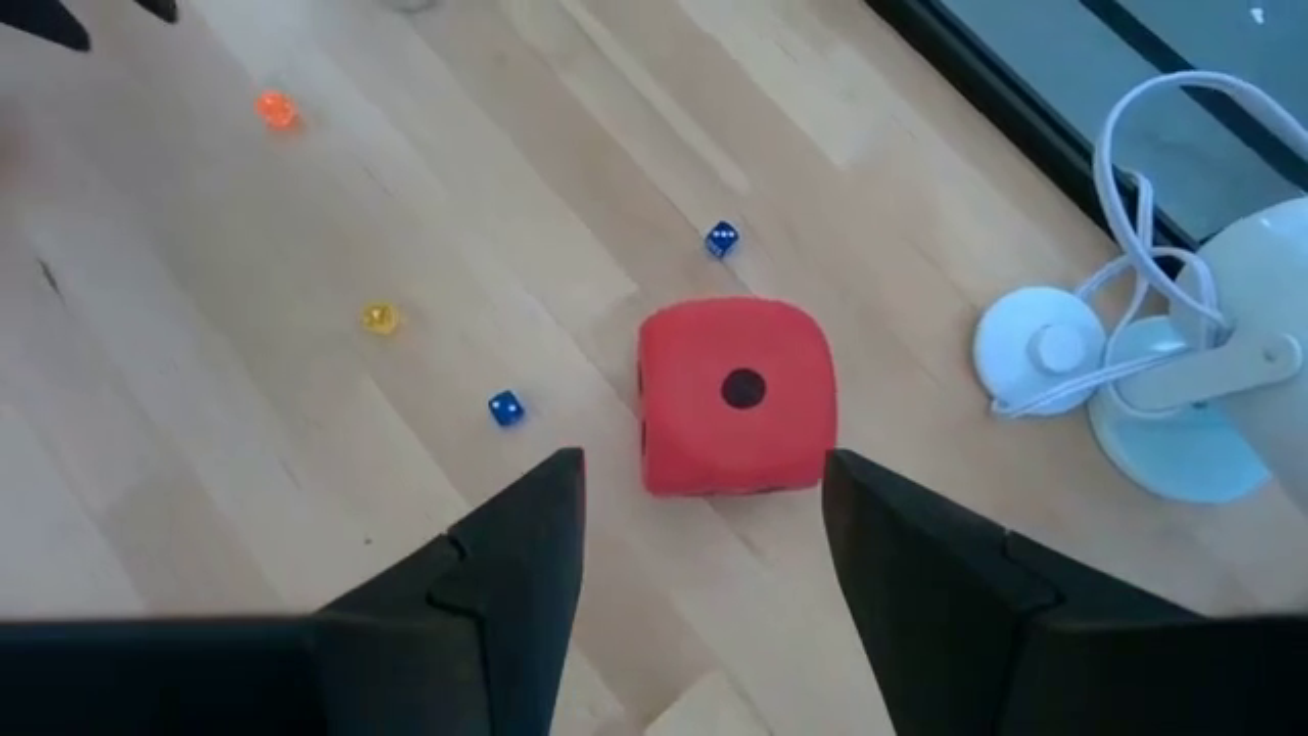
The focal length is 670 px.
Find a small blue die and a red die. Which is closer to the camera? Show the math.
Small blue die: at (720, 242), depth ≈ 36.4 cm
Red die: at (732, 371), depth ≈ 27.3 cm
Depths: 27.3 < 36.4
Answer: red die
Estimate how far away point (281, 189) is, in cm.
36.6
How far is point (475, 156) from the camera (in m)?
0.379
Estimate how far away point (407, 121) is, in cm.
38.1
